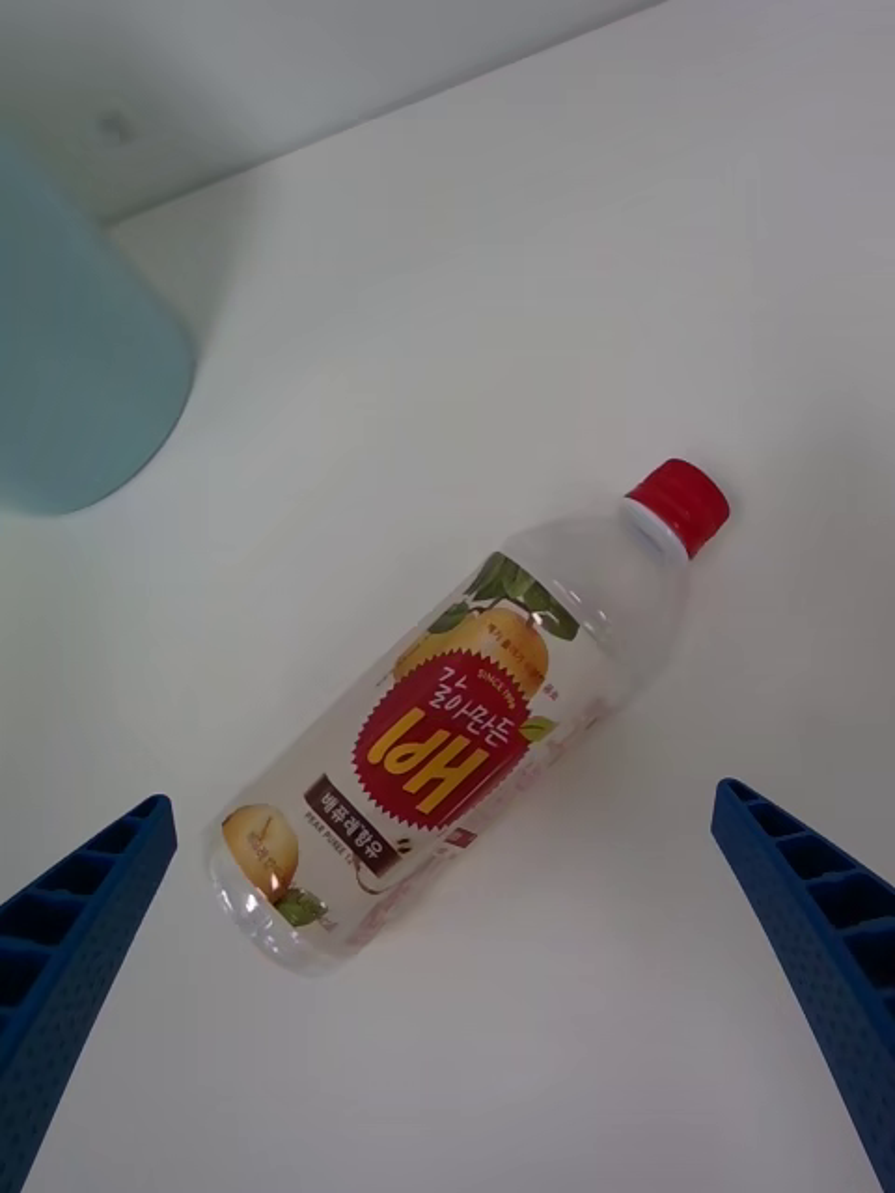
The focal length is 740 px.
* **the PET bottle at (467,718) end-to-end length:** 207 millimeters.
* **the PET bottle at (467,718) real width:** 64 millimeters.
* **distance from camera to the PET bottle at (467,718):** 226 millimeters.
